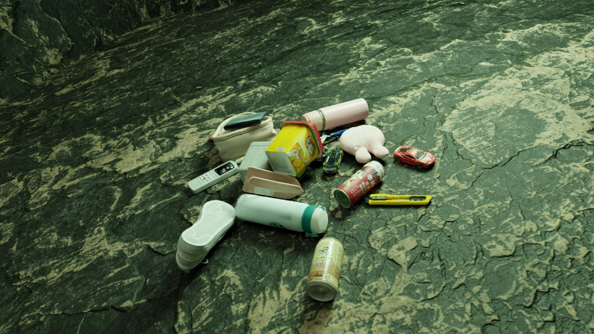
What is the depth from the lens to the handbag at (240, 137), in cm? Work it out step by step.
Edges: (216, 147), (271, 118)
Actual size across the view ~ 20.1 cm
Size in the image = sqrt((271 - 216)**2 + (147 - 118)**2) = 62 px
Focal length ~ 430 px
Distance = focal length * actual size / size in the image = 430 * 20.1 / 62 = 139.4 cm
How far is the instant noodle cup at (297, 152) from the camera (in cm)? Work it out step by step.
Edges: (265, 151), (323, 151)
Actual size across the view ~ 15.0 cm
Size in the image = 323 - 265 = 58 px
Distance = focal length * actual size / size in the image = 430 * 15.0 / 58 = 111.2 cm
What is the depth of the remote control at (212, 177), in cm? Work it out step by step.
Edges: (190, 188), (237, 164)
Actual size across the view ~ 15.3 cm
Size in the image = sqrt((237 - 190)**2 + (188 - 164)**2) = 53 px
Distance = focal length * actual size / size in the image = 430 * 15.3 / 53 = 124.1 cm
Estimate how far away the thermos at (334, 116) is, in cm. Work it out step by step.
Edges: (301, 120), (367, 103)
Actual size across the view ~ 20.3 cm
Size in the image = sqrt((367 - 301)**2 + (120 - 103)**2) = 68 px
Distance = focal length * actual size / size in the image = 430 * 20.3 / 68 = 128.4 cm
